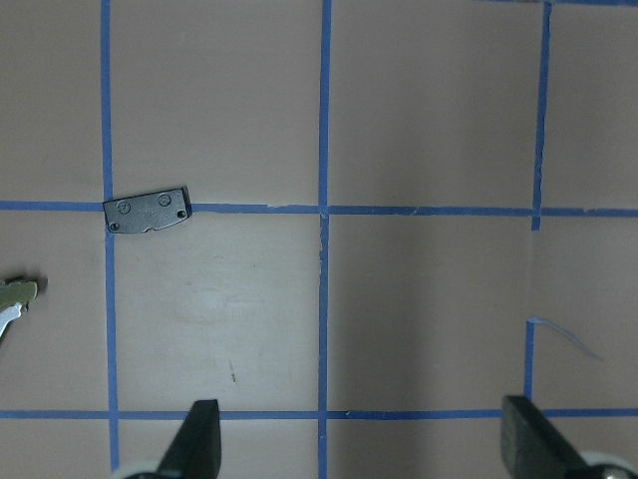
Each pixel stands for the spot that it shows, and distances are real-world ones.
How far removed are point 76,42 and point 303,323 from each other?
0.392 metres

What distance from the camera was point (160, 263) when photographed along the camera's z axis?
1.691ft

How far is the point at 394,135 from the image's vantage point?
19.93 inches

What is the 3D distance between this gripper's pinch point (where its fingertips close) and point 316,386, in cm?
38.7

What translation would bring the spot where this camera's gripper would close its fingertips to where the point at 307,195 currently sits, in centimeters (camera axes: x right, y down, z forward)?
(-2.9, -10.7, 35.0)

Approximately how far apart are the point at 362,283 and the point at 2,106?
0.438 m

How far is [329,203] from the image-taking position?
512 millimetres

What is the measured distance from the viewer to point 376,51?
0.498 meters

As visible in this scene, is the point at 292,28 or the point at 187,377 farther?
the point at 187,377

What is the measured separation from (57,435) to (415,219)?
48.1 cm

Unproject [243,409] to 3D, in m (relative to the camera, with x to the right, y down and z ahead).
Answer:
(-0.092, 0.197, 0.532)

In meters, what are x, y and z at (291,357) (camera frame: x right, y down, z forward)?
(-0.036, 0.136, 0.527)

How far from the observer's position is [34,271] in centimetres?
51.4

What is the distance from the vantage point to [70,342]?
52.1 centimetres

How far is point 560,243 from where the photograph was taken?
0.521 metres

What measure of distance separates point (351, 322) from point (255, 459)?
0.644 feet

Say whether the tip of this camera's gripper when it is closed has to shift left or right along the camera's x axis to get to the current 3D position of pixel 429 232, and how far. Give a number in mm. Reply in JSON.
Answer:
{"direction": "right", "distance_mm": 107}

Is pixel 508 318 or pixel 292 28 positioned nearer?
pixel 292 28

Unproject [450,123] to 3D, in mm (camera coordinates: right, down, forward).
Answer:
(139, -127, 506)

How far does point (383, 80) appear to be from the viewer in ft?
1.642

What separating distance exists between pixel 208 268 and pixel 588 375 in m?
0.455

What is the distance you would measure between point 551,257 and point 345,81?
30.4 centimetres

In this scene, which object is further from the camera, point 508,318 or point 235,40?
point 508,318

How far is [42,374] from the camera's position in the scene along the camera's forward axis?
0.524 metres

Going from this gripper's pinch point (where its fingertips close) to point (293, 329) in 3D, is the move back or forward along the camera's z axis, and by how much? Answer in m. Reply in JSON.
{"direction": "forward", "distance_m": 0.364}
